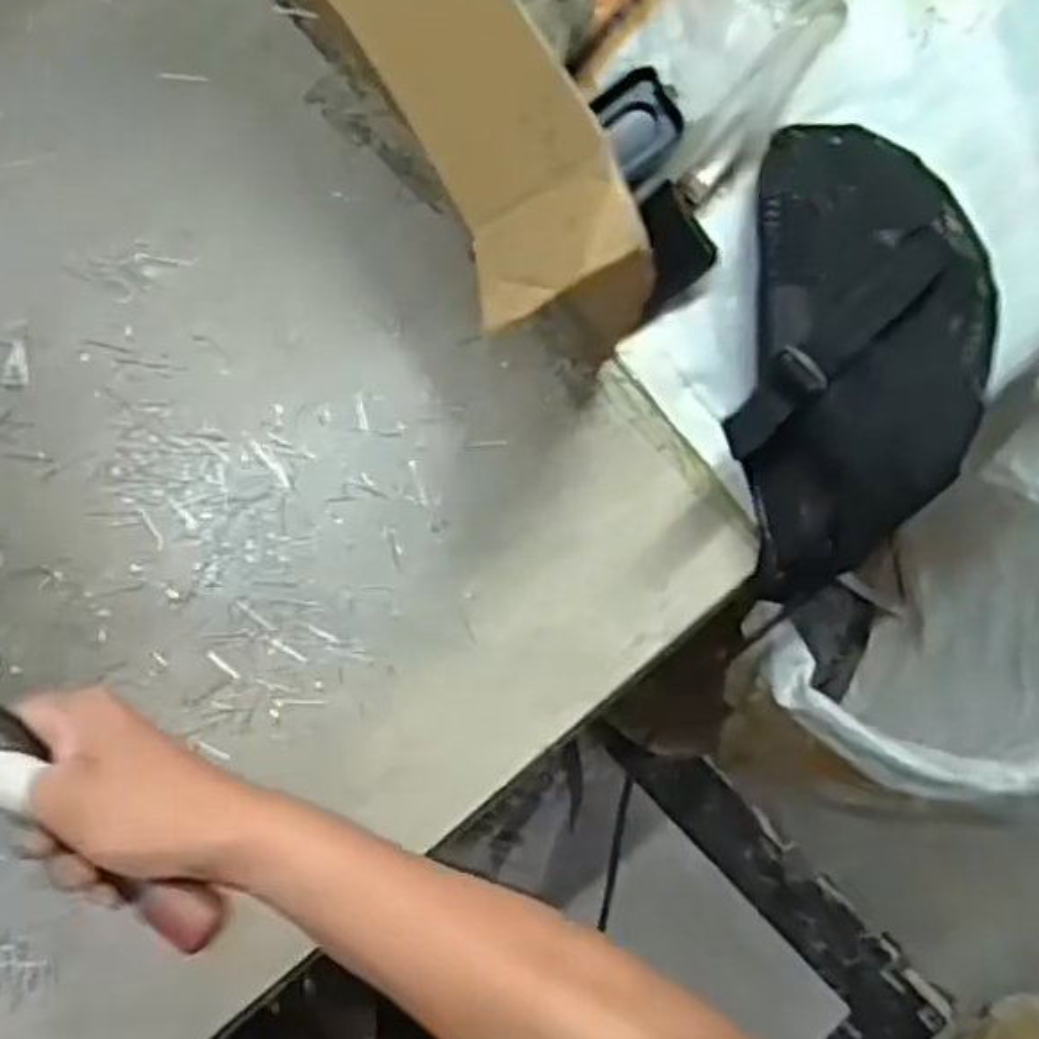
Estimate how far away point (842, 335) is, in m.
0.55
